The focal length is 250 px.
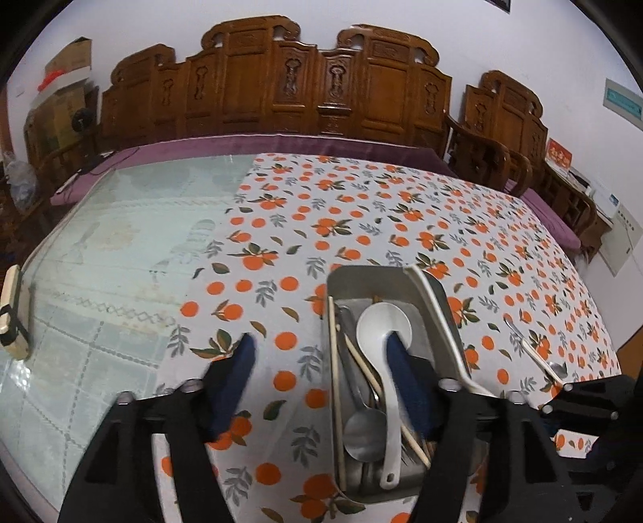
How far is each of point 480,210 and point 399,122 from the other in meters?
0.81

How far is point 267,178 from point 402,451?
0.49m

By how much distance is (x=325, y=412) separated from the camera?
0.636 feet

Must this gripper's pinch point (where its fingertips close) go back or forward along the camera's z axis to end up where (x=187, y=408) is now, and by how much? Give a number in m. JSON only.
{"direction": "back", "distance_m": 0.067}

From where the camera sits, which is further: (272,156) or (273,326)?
(272,156)

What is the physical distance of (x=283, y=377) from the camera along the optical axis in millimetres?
214

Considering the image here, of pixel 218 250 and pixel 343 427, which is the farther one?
pixel 218 250

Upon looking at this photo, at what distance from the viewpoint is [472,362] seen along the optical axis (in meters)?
0.23

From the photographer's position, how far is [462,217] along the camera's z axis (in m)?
0.44

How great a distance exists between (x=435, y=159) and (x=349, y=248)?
964 millimetres

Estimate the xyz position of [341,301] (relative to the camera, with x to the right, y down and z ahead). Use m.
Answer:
(0.023, 0.030, 0.274)

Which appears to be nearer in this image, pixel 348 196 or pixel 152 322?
pixel 152 322

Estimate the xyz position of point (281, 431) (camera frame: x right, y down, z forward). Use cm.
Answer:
(-3.3, 13.5, 17.9)

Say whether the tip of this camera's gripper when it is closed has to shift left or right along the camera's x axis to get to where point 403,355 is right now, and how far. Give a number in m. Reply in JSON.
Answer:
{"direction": "right", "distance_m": 0.037}

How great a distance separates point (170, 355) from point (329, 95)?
4.005 ft

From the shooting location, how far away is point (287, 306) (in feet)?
0.88

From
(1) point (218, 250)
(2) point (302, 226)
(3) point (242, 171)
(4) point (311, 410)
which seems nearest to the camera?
(4) point (311, 410)

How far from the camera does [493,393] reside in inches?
8.04

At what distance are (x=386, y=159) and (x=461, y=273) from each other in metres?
0.75

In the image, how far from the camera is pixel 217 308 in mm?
257

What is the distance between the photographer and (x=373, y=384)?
7.94 inches

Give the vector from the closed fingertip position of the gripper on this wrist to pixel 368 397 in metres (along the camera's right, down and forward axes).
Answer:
(0.044, 0.079, 0.074)

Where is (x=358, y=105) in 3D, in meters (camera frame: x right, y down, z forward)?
(0.180, -0.817, 0.989)

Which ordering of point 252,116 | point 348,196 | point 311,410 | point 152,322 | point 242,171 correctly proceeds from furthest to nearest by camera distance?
1. point 252,116
2. point 242,171
3. point 348,196
4. point 152,322
5. point 311,410

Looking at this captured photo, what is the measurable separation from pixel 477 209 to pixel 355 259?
1.252 feet

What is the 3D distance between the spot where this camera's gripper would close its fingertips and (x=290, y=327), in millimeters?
127

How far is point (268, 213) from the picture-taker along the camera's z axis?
382mm
